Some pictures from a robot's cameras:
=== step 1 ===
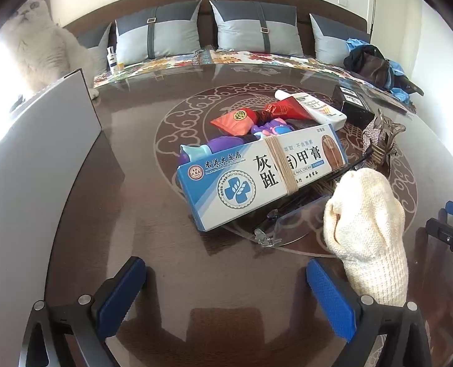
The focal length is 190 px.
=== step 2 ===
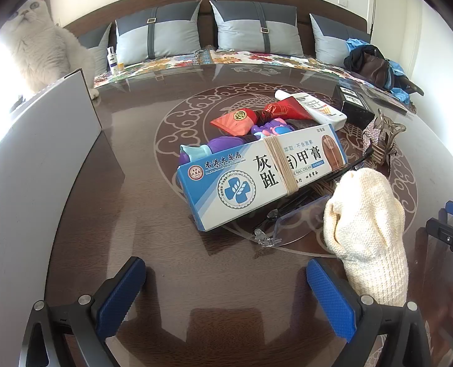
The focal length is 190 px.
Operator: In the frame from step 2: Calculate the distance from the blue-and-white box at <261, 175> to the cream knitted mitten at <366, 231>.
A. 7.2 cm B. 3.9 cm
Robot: A.
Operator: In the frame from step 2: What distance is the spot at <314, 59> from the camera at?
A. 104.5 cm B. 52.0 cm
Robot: A.
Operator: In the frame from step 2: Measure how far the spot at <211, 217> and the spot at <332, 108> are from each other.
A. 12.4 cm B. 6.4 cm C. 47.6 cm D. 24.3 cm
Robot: D.
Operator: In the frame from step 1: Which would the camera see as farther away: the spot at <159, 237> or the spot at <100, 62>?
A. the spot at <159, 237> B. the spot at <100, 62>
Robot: B.
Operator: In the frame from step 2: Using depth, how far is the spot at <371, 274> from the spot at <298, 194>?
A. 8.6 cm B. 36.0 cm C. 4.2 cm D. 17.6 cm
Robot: A.
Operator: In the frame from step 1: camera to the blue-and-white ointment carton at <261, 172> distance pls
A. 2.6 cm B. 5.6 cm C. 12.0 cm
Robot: C.
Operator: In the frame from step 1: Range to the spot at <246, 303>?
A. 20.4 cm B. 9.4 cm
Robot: B.
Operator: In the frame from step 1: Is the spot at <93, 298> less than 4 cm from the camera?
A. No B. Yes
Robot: A.
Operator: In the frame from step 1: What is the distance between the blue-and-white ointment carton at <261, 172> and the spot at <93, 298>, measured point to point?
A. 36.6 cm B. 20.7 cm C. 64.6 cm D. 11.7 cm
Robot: D.
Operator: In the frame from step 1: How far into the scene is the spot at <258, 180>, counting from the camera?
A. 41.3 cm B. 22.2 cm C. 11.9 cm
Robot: C.
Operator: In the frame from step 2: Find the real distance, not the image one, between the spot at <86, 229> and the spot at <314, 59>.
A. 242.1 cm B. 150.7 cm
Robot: B.
